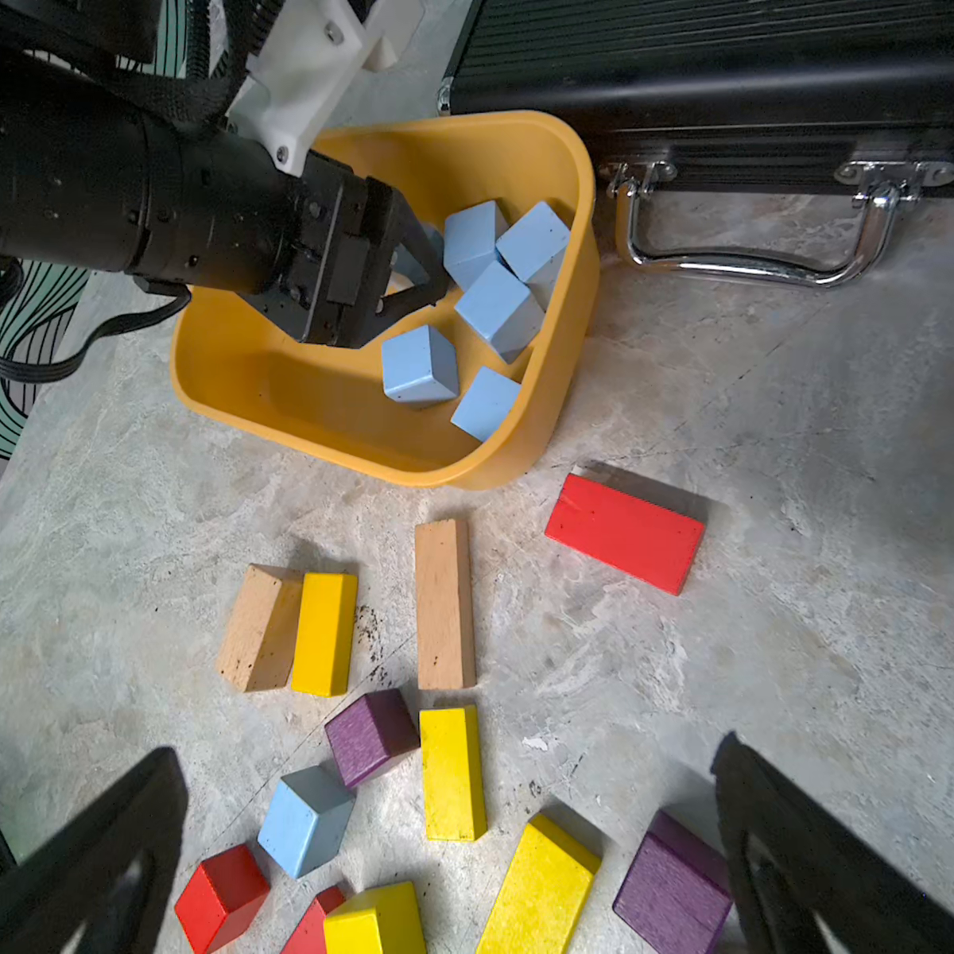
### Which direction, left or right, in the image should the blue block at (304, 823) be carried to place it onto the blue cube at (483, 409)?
right

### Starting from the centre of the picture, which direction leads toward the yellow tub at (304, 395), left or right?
left

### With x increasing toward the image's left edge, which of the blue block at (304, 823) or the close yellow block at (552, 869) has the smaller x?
the close yellow block

